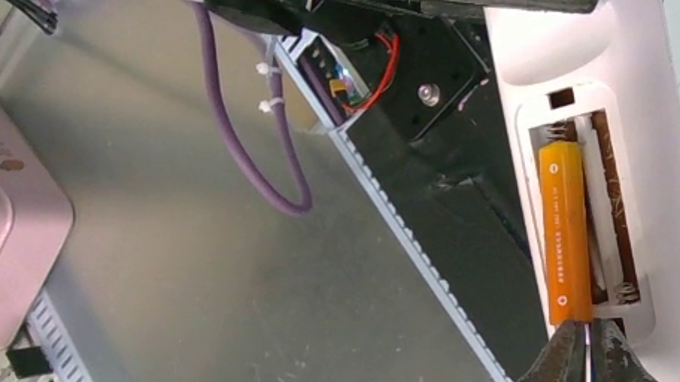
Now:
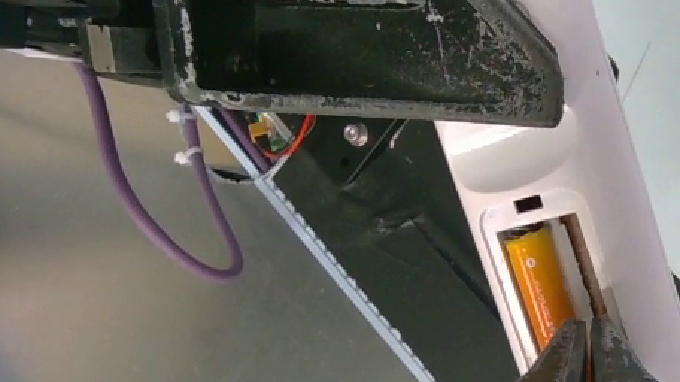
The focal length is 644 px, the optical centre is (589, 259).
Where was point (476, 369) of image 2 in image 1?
[515, 324]
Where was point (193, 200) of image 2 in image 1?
[273, 145]
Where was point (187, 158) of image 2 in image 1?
[270, 107]
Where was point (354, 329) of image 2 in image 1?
[405, 277]
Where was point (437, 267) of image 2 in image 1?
[490, 225]
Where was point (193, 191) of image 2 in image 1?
[273, 137]
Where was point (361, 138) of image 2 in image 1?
[433, 98]
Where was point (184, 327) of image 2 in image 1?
[247, 264]
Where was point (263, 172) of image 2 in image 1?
[338, 125]
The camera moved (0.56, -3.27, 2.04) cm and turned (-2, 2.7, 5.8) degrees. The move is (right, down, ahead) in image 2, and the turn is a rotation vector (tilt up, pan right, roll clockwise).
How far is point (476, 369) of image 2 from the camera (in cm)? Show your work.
Match in image 1: (515, 324)
Lens distortion: small
Corrected for the turn = (515, 324) rotated by (2, -2.7, -5.8) degrees = (490, 310)
Shift in y = 310 − 369 = -59 px
Pixels from centre = 310 − 259 = 51 px
Depth = (focal length × move down − pixels from centre × move ahead) ÷ shift = (644 × (-3.27) − 51 × 2.04) ÷ (-59) = (-2105.88 − 104.04) ÷ (-59) = -2209.92 ÷ (-59) = 37.5 cm
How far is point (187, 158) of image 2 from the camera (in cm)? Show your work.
Match in image 1: (270, 107)
Lens distortion: small
Corrected for the turn = (270, 107) rotated by (2, -2.7, -5.8) degrees = (213, 115)
Shift in y = 115 − 158 = -43 px
Pixels from centre = 115 − 259 = -144 px
Depth = (focal length × move down − pixels from centre × move ahead) ÷ shift = (644 × (-3.27) − (-144) × 2.04) ÷ (-43) = (-2105.88 − (-293.76)) ÷ (-43) = -1812.12 ÷ (-43) = 42.1 cm
